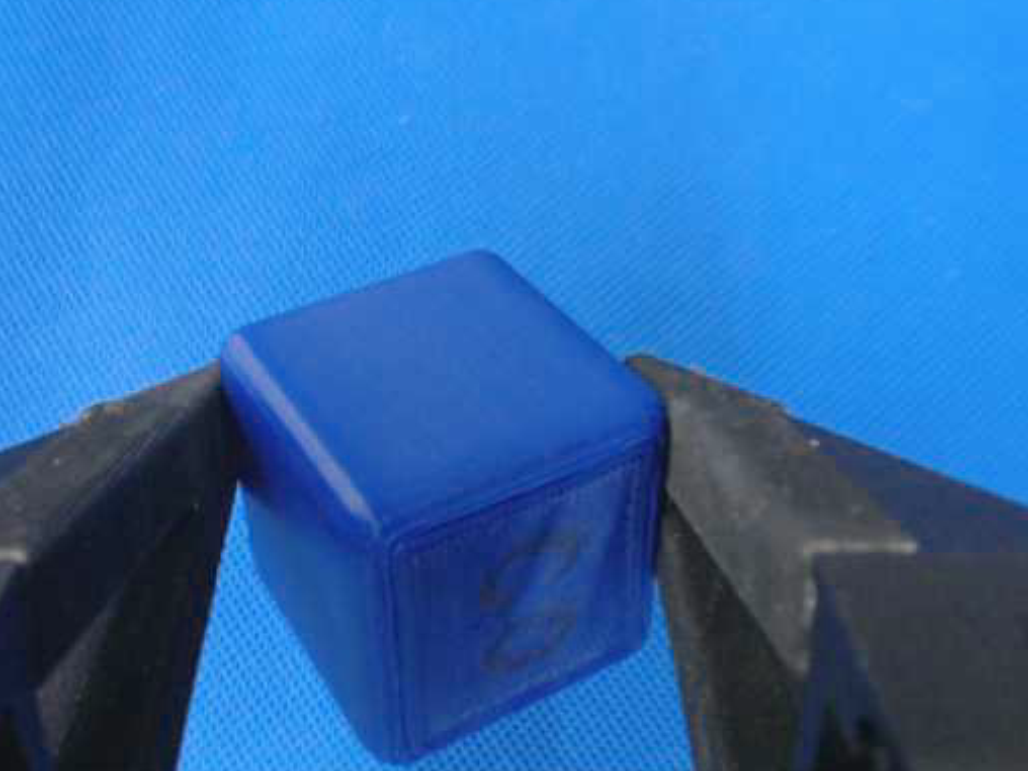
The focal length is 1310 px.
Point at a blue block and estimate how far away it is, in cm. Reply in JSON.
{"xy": [450, 496], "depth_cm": 11.6}
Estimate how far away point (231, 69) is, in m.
0.22
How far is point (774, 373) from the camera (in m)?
0.21
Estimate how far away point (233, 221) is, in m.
0.21
